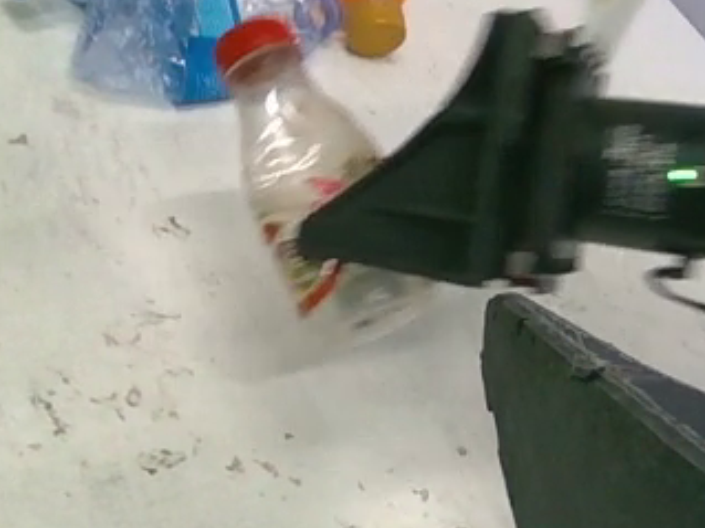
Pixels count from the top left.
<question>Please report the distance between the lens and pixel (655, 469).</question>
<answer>About 3.6 inches</answer>
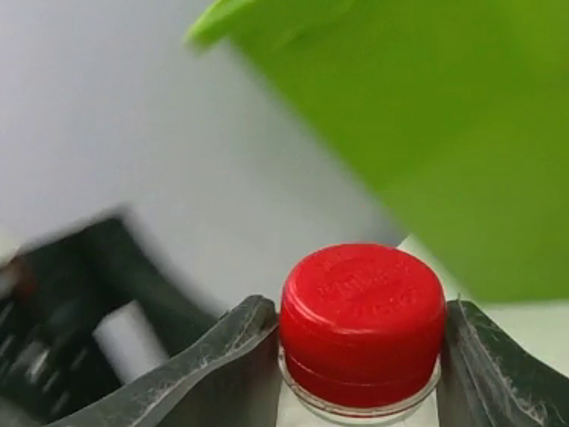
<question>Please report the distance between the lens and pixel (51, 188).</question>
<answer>About 29.4 inches</answer>
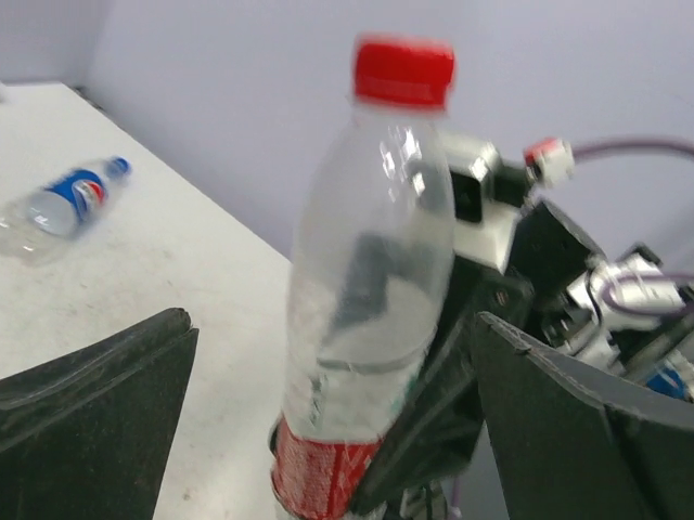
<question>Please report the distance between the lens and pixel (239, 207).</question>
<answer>About 33.9 inches</answer>
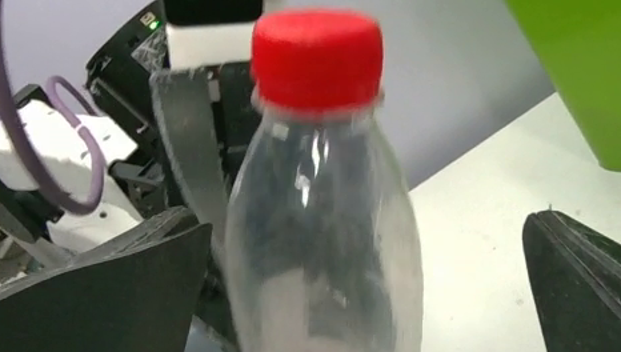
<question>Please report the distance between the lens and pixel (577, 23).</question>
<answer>About 18.8 inches</answer>
